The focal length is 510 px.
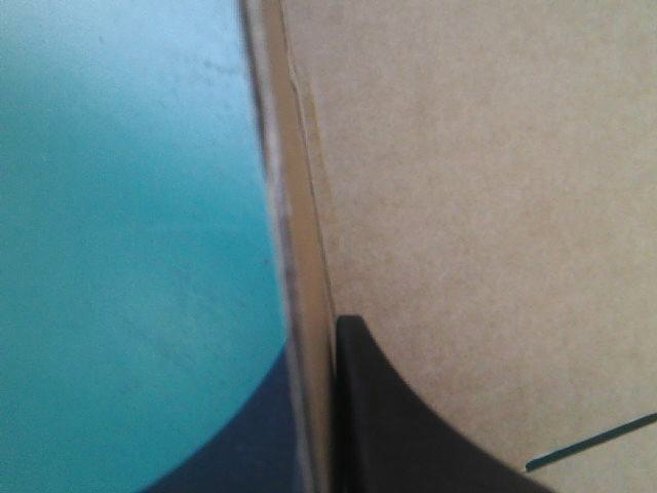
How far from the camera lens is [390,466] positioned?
2.47 inches

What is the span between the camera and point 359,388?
85mm

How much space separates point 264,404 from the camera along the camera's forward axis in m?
0.081

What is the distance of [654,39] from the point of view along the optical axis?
20.6cm

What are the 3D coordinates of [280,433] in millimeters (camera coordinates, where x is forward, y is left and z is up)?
(72, 6, -30)

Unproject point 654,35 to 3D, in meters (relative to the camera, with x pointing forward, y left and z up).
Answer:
(0.206, -0.132, 0.075)

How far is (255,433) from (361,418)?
16 mm

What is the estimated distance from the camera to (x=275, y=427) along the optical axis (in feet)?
0.241

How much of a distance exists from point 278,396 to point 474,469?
33mm

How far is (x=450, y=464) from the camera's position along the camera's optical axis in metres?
0.063

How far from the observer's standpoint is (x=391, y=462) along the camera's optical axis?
2.50 inches

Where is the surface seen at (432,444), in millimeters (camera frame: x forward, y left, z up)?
(68, -14, -30)

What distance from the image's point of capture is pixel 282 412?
78 mm

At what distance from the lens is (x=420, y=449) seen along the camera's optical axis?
0.219 feet
